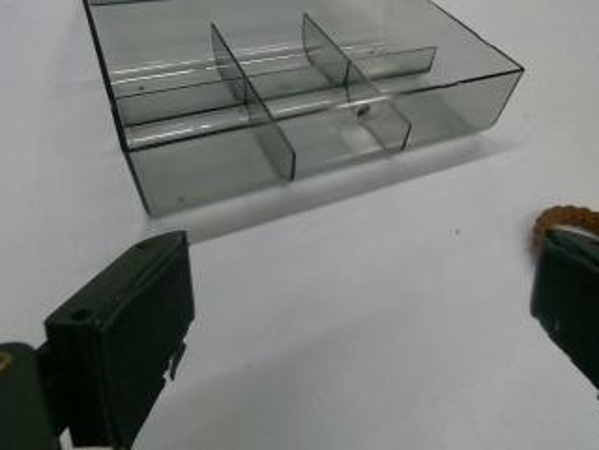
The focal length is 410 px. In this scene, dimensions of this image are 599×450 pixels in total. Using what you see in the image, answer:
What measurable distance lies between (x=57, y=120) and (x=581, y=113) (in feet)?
1.008

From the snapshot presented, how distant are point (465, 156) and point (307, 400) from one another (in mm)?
153

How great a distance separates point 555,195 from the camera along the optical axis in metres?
0.201

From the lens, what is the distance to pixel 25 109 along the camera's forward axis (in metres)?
0.214

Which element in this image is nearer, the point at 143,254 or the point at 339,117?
the point at 143,254

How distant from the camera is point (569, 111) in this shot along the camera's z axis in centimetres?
25.2

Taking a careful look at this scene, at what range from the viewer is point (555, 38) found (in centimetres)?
32.0

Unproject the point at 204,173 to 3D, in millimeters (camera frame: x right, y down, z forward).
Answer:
(-36, -20, 160)

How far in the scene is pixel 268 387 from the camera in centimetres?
13.4

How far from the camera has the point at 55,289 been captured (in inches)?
5.98

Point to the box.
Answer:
[296, 113]

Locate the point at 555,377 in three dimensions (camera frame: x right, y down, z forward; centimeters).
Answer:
(9.2, 5.5, 14.1)

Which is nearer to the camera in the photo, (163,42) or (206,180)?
(206,180)

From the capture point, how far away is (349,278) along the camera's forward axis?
163 mm

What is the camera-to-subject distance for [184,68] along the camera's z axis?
0.242 meters

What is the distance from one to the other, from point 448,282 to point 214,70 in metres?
0.180

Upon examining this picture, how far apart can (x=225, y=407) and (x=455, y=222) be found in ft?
0.413

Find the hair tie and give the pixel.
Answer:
[588,225]

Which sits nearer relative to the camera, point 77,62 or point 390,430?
point 390,430
